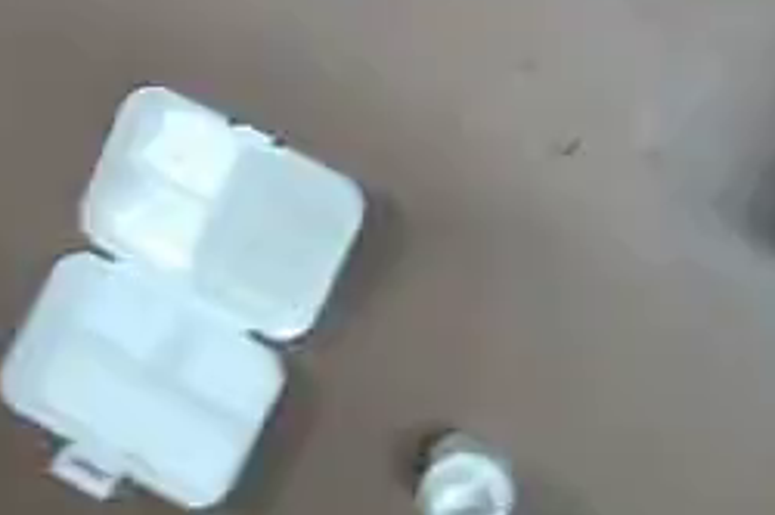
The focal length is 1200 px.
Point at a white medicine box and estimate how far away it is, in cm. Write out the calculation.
Pixel: (141, 358)
Endpoints: (87, 493), (257, 130)
Size in the image = sqrt((257 - 87)**2 + (493 - 130)**2) = 401 px
Physical size ~ 16.6 cm
Depth = focal length * physical size / size in the image = 1200 * 16.6 / 401 = 49.7 cm
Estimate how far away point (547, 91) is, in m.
0.482
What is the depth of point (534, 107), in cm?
48.3
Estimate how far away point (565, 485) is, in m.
0.490
